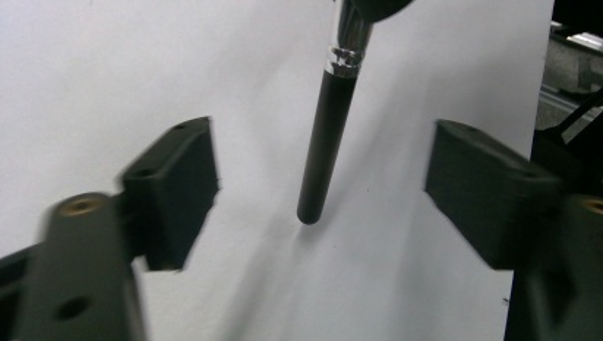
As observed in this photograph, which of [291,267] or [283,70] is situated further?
[283,70]

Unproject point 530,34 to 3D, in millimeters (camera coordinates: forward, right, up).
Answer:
(267, 196, 116)

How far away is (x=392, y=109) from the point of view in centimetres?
20.9

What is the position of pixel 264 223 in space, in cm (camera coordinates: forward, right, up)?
(16.4, -1.9, -2.7)

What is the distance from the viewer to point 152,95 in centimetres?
19.4

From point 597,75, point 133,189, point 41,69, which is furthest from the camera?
point 597,75

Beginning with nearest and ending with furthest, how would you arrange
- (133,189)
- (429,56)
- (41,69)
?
(133,189) < (41,69) < (429,56)

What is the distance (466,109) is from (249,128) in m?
0.148

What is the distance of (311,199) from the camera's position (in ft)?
0.429

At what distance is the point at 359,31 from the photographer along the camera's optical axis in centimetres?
8.3

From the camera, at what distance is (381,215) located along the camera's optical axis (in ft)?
0.565

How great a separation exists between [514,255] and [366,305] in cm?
8.9

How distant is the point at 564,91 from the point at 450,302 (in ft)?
5.585

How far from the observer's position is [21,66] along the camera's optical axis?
194mm

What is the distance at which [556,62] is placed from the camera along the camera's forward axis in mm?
1487

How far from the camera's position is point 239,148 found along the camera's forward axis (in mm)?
183

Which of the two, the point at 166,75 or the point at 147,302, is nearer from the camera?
the point at 147,302

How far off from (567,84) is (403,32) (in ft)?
5.392

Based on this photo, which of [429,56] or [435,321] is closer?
[435,321]

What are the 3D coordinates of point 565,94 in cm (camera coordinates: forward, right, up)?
(137.9, 116.6, 33.6)

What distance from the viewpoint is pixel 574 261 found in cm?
5.6

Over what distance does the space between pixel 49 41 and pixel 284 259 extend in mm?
207

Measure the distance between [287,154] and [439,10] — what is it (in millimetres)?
195
